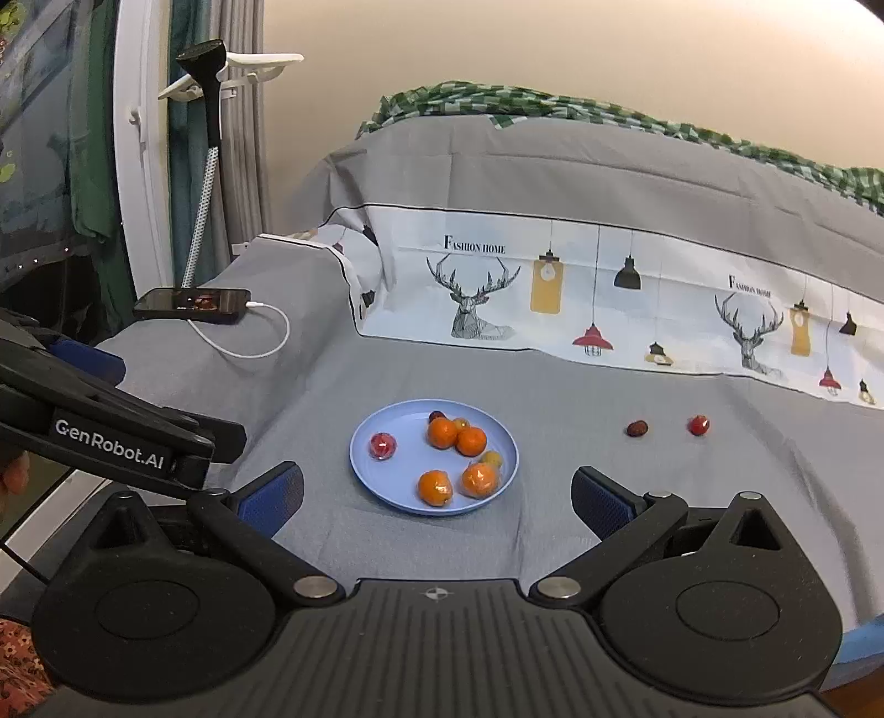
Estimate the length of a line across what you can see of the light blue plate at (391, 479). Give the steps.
Actual span ≈ 19.8 cm
Opposite edges: (350, 457), (518, 457)
Span in the image = 518 - 350 = 168 px
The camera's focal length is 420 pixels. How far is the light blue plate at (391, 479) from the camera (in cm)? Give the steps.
Depth = focal length × actual span / span in the image = 420 × 19.8 / 168 = 49.5 cm
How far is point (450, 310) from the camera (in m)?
0.824
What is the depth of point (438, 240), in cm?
83.0
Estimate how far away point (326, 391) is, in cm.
61.9
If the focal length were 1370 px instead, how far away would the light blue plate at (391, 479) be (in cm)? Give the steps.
Depth = focal length × actual span / span in the image = 1370 × 19.8 / 168 = 161.5 cm
